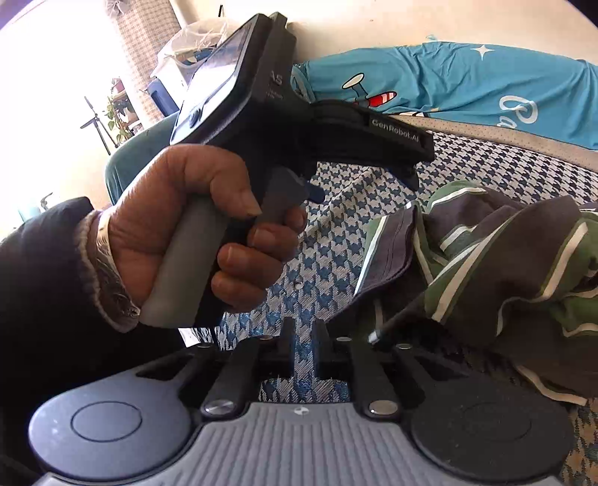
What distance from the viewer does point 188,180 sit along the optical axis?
124mm

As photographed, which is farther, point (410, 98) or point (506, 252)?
point (410, 98)

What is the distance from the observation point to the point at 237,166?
12.6cm

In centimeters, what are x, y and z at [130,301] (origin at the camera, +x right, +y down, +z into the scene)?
(-8.7, 2.1, 12.3)

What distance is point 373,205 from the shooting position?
33.7cm

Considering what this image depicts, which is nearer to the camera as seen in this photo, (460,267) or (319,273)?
(460,267)

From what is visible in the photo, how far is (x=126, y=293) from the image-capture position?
0.121 meters

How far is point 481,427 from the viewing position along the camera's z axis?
4.3 cm

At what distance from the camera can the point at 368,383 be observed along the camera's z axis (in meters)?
0.068

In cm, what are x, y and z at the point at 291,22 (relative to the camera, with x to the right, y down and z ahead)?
(-2.8, -77.1, 66.1)

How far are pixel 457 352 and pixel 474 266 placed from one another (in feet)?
0.225

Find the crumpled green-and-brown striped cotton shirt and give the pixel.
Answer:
[497, 254]

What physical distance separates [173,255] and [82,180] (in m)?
1.773

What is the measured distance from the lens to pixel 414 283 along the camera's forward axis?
215 mm

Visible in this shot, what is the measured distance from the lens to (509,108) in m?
0.331

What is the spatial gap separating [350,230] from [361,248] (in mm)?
37

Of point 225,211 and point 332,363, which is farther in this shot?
point 225,211

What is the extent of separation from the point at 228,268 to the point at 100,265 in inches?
2.69
